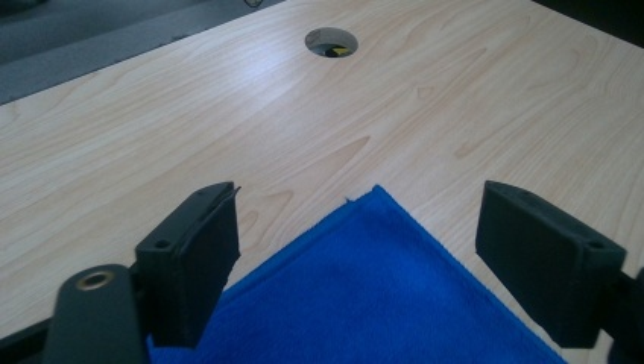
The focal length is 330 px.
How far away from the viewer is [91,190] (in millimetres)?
196

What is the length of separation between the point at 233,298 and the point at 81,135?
158 mm

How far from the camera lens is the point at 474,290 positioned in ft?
0.57

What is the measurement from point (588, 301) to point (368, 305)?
0.11m

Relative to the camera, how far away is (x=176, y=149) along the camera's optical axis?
0.719 feet

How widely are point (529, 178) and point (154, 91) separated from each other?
28.0 centimetres

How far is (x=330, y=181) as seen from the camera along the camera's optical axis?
0.697 ft

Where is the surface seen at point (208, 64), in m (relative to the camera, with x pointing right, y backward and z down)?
(-0.095, -0.273, -0.098)

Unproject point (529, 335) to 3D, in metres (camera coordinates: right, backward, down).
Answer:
(0.103, -0.163, 0.077)

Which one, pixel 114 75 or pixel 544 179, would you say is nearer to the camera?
pixel 544 179

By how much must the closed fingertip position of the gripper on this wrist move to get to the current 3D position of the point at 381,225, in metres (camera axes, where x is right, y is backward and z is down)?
(0.025, -0.080, 0.018)

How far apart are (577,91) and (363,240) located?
0.25m

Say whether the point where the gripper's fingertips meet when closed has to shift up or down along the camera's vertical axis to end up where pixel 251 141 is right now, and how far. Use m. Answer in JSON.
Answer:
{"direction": "up", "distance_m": 0.035}

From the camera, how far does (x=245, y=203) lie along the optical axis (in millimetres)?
198

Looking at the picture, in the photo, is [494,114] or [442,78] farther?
[442,78]

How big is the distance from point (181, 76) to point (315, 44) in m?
0.12

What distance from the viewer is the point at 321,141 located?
0.760ft

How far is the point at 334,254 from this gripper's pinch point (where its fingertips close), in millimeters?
75

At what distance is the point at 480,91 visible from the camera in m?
0.28

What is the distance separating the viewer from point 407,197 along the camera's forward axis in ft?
0.69

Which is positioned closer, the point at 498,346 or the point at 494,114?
the point at 498,346

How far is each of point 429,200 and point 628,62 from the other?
0.937ft

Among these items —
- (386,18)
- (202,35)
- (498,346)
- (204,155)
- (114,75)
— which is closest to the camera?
(498,346)

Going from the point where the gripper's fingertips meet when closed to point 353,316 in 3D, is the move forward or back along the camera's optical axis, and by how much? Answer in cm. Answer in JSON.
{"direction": "forward", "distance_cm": 5.0}

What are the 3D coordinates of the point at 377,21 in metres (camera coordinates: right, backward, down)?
(0.055, -0.331, -0.162)

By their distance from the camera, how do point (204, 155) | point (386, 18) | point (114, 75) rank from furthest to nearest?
point (386, 18) → point (114, 75) → point (204, 155)

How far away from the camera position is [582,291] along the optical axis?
6.5 cm
